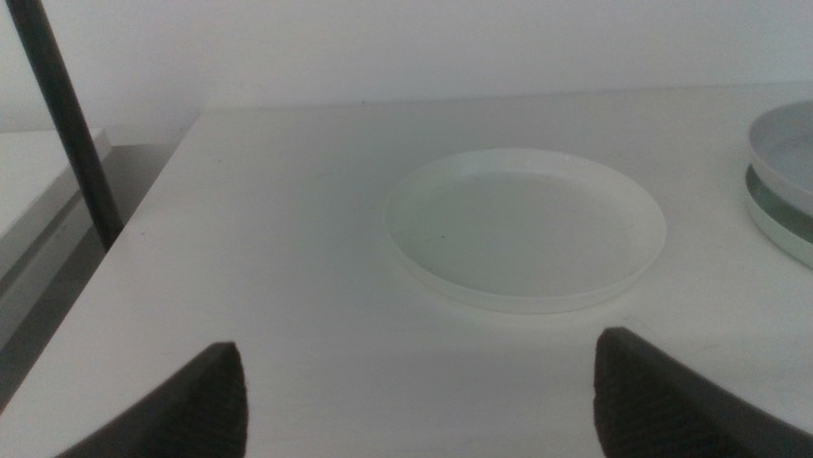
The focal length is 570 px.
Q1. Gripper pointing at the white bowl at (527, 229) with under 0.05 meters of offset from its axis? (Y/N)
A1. N

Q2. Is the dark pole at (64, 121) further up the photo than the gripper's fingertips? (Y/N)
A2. Y

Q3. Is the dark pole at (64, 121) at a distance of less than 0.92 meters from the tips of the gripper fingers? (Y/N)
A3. Y

